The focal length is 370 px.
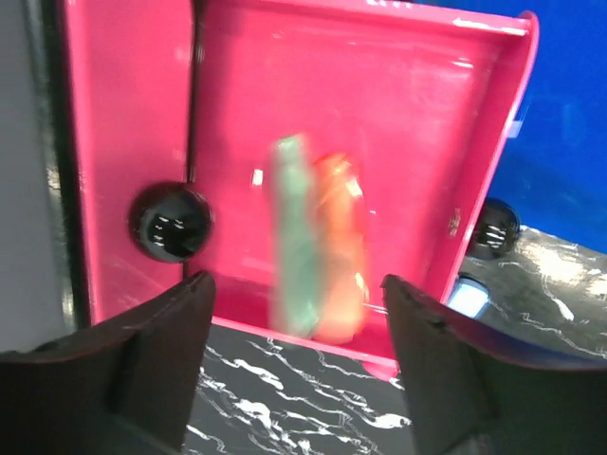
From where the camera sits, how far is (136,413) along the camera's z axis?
3.17 inches

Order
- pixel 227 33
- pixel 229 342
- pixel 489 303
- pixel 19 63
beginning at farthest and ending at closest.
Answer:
pixel 229 342, pixel 489 303, pixel 227 33, pixel 19 63

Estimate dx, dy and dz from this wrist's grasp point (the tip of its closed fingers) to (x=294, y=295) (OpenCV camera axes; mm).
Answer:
(-4, 18, 66)

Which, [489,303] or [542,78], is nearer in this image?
[542,78]

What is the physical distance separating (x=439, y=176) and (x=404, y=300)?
86 millimetres

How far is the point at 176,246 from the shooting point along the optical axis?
0.13 meters

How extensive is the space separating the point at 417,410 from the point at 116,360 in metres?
0.08

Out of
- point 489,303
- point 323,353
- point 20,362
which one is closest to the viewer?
point 20,362

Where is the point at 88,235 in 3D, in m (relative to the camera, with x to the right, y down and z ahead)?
(-0.068, 0.001, 0.116)

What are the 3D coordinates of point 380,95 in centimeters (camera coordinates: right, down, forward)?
(3.6, -6.4, 17.3)

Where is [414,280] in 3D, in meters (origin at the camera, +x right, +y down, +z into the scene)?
(0.061, 0.027, 0.206)

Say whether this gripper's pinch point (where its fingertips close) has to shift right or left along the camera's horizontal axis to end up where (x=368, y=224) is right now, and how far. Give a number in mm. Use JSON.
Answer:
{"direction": "right", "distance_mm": 36}

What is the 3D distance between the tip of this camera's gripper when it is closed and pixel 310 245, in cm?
5.4

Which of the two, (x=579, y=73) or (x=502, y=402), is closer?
(x=502, y=402)

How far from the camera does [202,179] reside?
0.21 m

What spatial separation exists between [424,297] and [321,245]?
0.305ft

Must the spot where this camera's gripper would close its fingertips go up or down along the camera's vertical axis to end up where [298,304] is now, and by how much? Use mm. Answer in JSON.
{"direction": "down", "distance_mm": 24}

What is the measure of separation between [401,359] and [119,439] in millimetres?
85

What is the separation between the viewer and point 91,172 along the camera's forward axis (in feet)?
0.36

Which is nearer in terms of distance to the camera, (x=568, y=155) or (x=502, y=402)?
(x=502, y=402)

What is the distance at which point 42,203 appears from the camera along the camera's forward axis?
0.358ft

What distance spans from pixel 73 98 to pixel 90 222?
0.122ft

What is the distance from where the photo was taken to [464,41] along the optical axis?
0.15 meters

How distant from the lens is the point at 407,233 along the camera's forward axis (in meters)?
0.20

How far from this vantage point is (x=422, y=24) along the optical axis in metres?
0.14

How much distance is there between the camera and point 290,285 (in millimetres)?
213

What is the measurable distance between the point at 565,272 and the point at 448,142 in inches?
5.41
